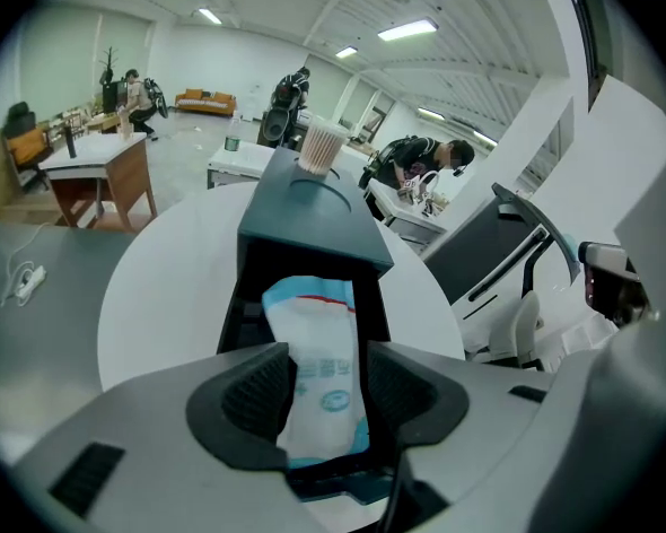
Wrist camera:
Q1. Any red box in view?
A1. no

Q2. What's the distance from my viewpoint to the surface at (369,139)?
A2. 564 centimeters

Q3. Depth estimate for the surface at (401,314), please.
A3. 27 centimeters

